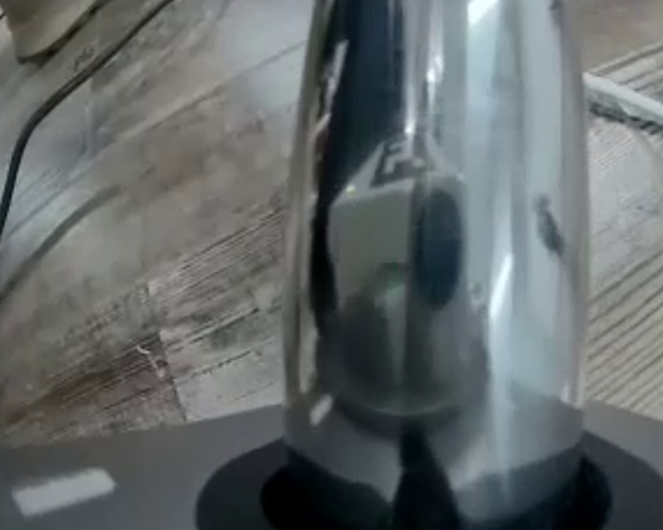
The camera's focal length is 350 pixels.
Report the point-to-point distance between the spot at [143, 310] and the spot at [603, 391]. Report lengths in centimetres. 22.2 cm.
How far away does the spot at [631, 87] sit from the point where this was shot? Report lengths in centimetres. 12.7 cm.
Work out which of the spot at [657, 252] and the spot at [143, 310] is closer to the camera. The spot at [657, 252].
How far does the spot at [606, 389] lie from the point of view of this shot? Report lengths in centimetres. 11.6 cm.
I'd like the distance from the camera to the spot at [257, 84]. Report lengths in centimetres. 19.3 cm.
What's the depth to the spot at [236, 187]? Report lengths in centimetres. 18.3 cm.
